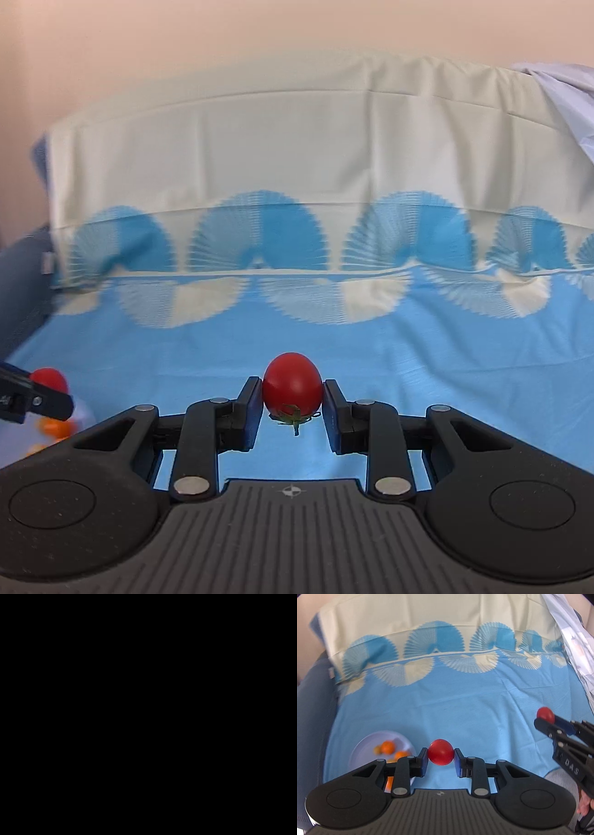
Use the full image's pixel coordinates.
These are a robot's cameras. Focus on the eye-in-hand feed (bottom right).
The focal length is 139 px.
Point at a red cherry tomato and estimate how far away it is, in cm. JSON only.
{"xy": [441, 751], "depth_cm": 13.4}
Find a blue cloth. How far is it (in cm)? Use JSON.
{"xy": [464, 705], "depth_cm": 42.0}
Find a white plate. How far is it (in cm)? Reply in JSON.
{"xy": [366, 748], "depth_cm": 33.7}
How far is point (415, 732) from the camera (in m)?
0.377
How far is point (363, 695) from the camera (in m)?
0.452
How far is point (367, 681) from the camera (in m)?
0.481
